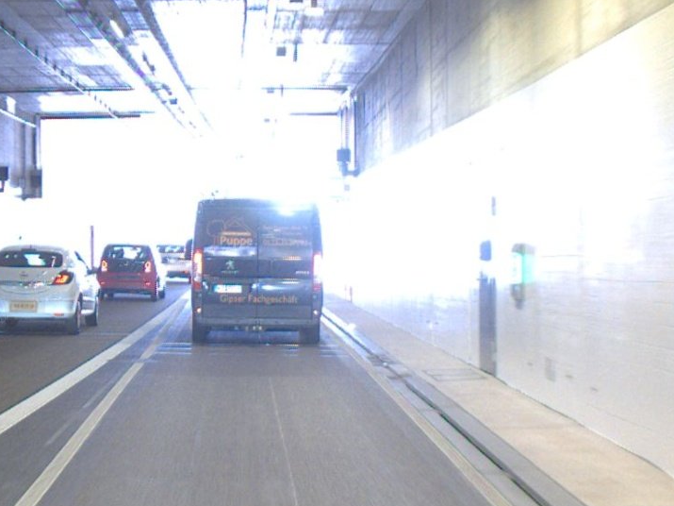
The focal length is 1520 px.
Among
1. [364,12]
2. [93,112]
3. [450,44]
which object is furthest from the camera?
[93,112]

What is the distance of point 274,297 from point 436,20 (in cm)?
463

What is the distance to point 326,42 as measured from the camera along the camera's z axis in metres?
28.6

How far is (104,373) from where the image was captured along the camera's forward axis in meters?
18.1

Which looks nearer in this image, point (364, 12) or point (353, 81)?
point (364, 12)

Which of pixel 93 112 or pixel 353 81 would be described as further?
pixel 93 112

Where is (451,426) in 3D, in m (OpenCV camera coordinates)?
(0.99, 1.44, 13.44)

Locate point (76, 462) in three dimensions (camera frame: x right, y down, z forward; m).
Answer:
(-1.88, 1.44, 10.92)

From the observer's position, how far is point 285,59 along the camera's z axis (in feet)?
98.1

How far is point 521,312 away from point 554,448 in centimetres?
466

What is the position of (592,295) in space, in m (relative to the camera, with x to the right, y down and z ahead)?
(2.15, 0.33, 13.08)

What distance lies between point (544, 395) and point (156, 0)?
1064cm

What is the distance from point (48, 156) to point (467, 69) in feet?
91.7

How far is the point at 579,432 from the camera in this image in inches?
500

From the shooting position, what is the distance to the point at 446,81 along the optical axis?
2178 cm

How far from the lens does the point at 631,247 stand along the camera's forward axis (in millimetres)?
11764

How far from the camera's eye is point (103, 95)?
3851cm

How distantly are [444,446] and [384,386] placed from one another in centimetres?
494

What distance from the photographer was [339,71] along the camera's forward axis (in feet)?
110

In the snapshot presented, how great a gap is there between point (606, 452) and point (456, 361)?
8.18 meters

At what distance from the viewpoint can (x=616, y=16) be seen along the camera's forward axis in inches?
476

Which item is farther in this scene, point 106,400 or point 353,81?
point 353,81

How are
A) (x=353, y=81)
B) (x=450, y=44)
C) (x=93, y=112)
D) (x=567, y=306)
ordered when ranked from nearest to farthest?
(x=567, y=306) < (x=450, y=44) < (x=353, y=81) < (x=93, y=112)
